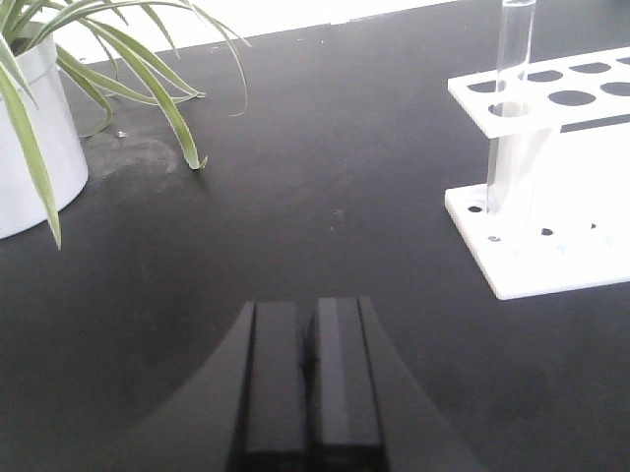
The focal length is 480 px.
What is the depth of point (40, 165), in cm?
25.1
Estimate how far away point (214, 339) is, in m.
0.285
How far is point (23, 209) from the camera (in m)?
0.391
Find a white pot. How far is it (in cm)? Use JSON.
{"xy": [23, 210], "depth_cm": 39.1}
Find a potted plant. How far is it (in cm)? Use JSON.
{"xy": [44, 169], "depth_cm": 25.3}
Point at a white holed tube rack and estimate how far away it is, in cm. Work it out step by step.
Position in the image: (543, 228)
Edge pixels: (537, 63), (537, 294)
Size in the image = 294 - 63 = 231 px
Real size: about 14.1 cm
Distance = focal length * real size / size in the image = 480 * 14.1 / 231 = 29.3 cm
